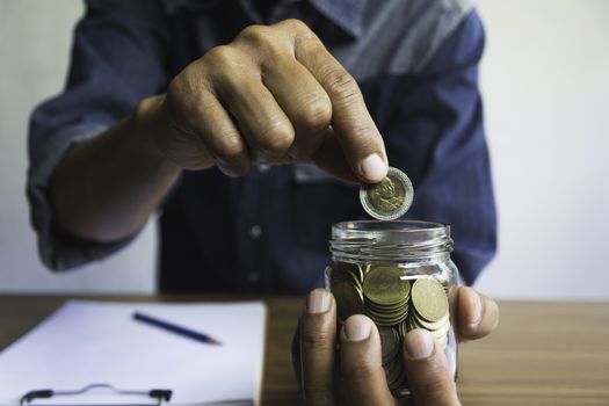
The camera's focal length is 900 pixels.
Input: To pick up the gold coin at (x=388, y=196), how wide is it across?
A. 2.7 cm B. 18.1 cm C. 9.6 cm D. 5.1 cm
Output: A. 2.7 cm
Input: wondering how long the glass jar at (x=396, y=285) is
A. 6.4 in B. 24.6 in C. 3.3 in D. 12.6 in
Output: C. 3.3 in
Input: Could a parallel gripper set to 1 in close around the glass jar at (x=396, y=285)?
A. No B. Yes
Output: A. No
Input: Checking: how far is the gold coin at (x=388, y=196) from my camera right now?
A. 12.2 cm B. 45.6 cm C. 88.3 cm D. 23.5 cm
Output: B. 45.6 cm
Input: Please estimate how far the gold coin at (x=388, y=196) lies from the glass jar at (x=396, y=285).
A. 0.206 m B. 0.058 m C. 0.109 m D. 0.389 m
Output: B. 0.058 m
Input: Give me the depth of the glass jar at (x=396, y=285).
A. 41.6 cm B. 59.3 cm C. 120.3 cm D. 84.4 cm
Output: A. 41.6 cm
